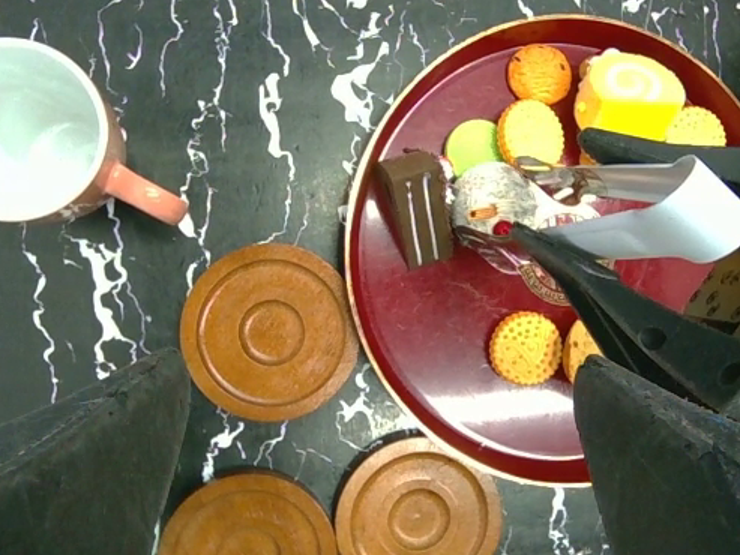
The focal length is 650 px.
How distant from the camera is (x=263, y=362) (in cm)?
40.2

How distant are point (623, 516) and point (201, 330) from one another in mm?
313

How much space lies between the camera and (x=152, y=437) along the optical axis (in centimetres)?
12.7

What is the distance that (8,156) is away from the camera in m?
0.355

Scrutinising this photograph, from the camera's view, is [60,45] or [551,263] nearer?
[551,263]

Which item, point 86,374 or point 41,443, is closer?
point 41,443

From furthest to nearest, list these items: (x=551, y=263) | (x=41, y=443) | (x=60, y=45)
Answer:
(x=60, y=45), (x=551, y=263), (x=41, y=443)

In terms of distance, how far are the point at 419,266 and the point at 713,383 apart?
0.247 meters

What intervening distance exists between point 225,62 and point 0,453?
0.357 m

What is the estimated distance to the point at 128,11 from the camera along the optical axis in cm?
39.7

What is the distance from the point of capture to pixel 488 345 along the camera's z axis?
1.393 feet

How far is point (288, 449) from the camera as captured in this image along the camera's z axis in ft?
1.353

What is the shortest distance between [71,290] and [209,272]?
0.276 feet

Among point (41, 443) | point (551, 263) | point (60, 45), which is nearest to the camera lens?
point (41, 443)

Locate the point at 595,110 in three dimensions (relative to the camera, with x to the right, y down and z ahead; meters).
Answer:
(0.138, -0.102, 0.393)

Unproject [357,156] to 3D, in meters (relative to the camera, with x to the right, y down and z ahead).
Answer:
(-0.007, -0.077, 0.416)

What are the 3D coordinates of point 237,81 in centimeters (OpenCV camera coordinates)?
(-8.2, -12.1, 40.6)

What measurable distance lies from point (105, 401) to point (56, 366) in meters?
0.320

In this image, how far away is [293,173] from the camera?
1.348 feet

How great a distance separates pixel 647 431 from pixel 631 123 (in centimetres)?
33.4

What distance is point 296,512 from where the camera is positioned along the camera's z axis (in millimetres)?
403

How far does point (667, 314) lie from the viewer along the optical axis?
21.1 centimetres

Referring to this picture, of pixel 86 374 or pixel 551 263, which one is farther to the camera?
pixel 86 374
